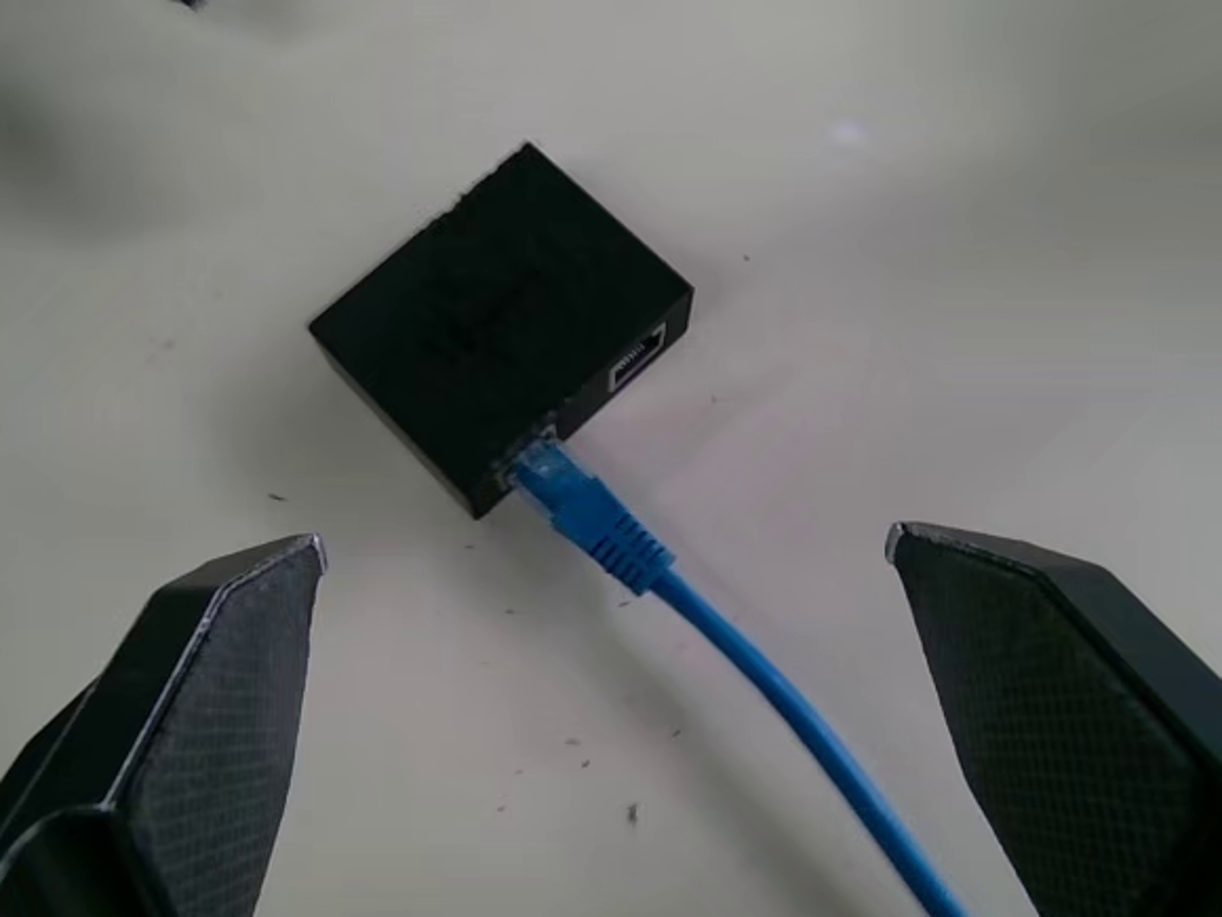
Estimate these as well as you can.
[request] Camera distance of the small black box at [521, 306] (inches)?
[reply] Roughly 6 inches.
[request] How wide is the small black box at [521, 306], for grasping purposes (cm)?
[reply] Around 6 centimeters, I'd say.
